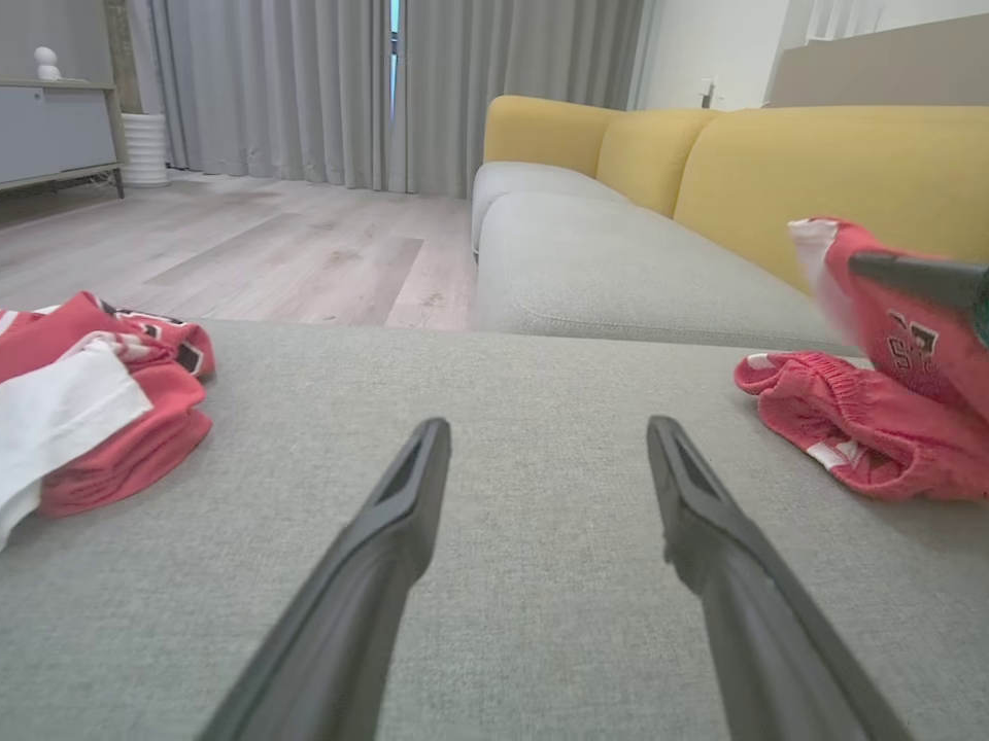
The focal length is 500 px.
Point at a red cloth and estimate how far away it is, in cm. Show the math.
Pixel: (922, 425)
Edge pixels: (862, 493), (976, 339)
Apparent size = sqrt((976 - 862)^2 + (493 - 339)^2) = 192 px
Physical size ≈ 9.9 cm
Distance = focal length * physical size / apparent size = 500 * 9.9 / 192 = 25.8 cm
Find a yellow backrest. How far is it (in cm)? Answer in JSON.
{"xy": [931, 173], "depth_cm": 71.8}
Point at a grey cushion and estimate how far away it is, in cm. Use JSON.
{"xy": [598, 271], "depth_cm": 77.0}
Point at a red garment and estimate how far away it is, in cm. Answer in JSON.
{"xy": [21, 341], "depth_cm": 24.2}
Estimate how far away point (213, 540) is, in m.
0.210
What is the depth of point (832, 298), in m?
0.319
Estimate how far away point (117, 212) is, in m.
2.147
